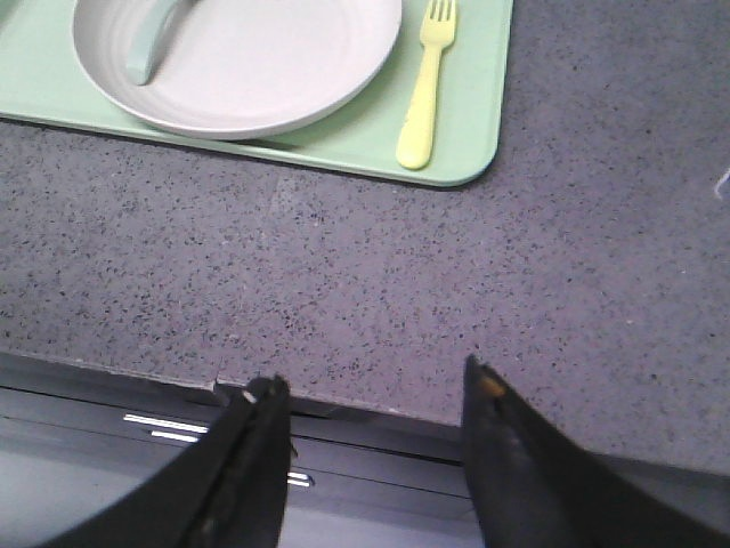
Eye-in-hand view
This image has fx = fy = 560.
**State the distance between the gripper fingertips and the fork at (439, 19).**
Around 15.0 inches.

